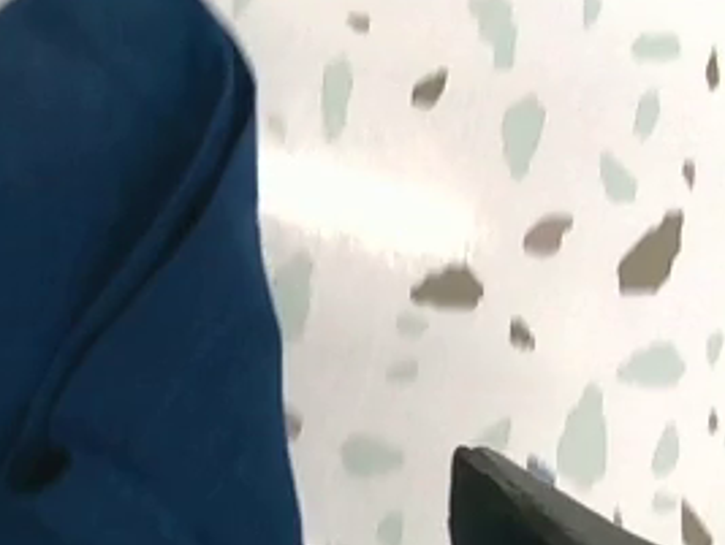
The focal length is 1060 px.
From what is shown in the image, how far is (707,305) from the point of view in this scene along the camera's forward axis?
0.293 meters

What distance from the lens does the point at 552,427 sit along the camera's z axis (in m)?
0.277

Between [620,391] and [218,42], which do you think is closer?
[218,42]

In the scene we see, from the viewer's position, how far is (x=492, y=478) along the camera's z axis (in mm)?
131

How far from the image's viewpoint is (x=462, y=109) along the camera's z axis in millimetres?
256

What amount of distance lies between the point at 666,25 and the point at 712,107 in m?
0.025

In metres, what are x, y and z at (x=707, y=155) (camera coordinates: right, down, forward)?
(0.087, -0.030, 0.287)

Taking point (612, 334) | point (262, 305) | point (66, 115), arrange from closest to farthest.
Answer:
point (66, 115) < point (262, 305) < point (612, 334)

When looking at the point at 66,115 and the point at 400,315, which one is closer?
the point at 66,115

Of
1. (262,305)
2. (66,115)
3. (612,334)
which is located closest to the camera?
(66,115)

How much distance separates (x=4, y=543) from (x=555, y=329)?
14.3 cm

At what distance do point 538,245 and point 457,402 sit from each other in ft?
0.143

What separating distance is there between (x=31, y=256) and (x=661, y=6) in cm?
16.7

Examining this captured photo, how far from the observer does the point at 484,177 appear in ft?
0.855

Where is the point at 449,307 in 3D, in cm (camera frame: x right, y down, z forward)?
(2.0, 0.9, 26.1)

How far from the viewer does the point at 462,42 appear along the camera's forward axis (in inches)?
10.00

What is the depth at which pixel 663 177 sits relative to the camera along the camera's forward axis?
0.927 ft

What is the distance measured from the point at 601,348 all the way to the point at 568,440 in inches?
0.98

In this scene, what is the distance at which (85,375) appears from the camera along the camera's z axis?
21.7 cm

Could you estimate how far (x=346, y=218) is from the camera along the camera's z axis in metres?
0.247

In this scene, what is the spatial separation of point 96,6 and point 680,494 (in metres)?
0.199

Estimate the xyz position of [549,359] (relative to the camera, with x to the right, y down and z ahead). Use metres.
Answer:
(0.046, 0.022, 0.275)

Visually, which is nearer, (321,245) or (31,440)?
(31,440)
